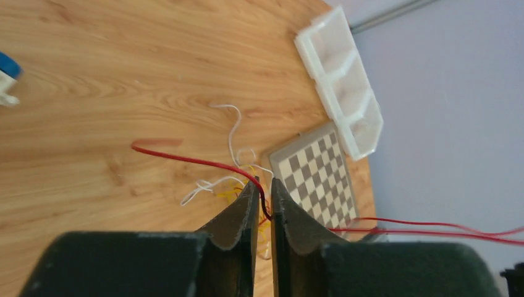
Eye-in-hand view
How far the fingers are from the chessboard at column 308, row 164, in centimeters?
43.0
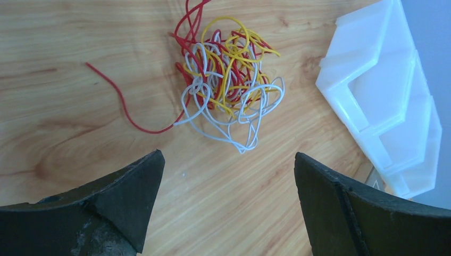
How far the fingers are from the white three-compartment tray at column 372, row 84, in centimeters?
34.0
